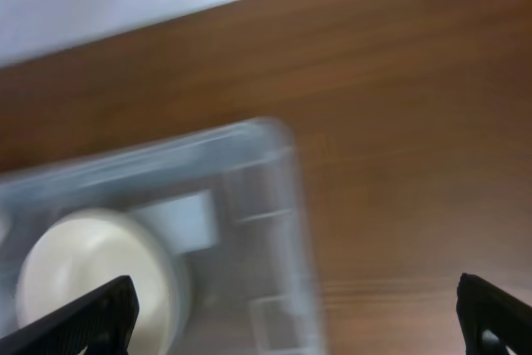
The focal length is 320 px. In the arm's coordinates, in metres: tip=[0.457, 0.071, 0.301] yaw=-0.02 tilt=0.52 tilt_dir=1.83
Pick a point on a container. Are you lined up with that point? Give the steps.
Container: pixel (254, 312)
Going straight down, the gripper lands at: (329, 221)
Error right in the picture ≈ -0.096 m
Error up in the picture ≈ -0.117 m
Picture right, in the arm's axes = (cos(yaw), sin(yaw)) = (cos(-0.02), sin(-0.02)) = (1.000, -0.020)
Picture up, in the arm's axes = (-sin(yaw), cos(yaw)) = (0.020, 1.000)
Move = error right · picture right + error up · picture up = -0.096 · (1.000, -0.020) + (-0.117) · (0.020, 1.000) = (-0.098, -0.115) m
New position = tip + move = (0.457, 0.071) + (-0.098, -0.115) = (0.359, -0.044) m
Distance to move = √((-0.098)² + (-0.115)²) = 0.151 m
Lined up (within 0.02 m)? 0.151 ≥ 0.02, so no
